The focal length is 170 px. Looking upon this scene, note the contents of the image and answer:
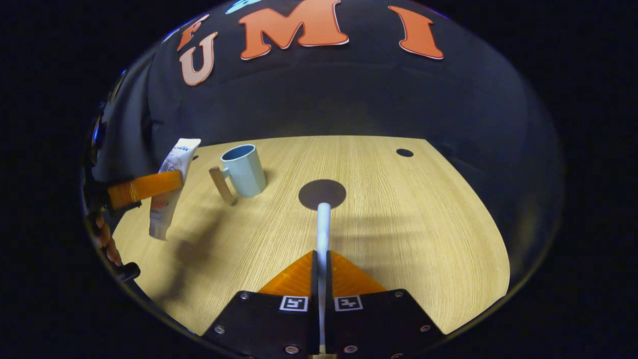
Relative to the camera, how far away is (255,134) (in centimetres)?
57.8

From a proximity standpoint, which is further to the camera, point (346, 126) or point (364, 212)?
point (346, 126)

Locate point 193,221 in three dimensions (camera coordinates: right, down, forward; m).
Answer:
(-0.260, 0.096, 0.251)

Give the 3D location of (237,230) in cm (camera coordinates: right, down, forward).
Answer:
(-13.6, 9.5, 23.5)

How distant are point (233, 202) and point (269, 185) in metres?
0.086

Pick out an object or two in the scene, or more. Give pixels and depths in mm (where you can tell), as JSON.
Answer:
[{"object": "white toothbrush", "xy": [324, 225], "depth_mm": 146}, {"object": "tube", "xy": [163, 211]}, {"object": "cup", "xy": [242, 171], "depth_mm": 271}, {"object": "dark round coaster", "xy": [322, 193], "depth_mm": 295}]

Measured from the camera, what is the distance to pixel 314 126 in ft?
1.706

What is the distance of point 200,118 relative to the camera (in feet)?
1.794

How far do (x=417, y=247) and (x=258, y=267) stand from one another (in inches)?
8.73

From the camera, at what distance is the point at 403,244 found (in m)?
0.188

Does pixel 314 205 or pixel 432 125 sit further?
pixel 432 125

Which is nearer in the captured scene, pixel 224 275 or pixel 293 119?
pixel 224 275

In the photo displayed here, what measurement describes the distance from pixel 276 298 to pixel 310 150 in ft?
1.407

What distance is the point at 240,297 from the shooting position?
55mm

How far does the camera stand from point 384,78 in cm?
34.4

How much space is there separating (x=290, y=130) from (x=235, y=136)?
25.3 cm

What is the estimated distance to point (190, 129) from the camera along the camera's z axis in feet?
1.970

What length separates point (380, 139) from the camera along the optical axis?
0.482 m
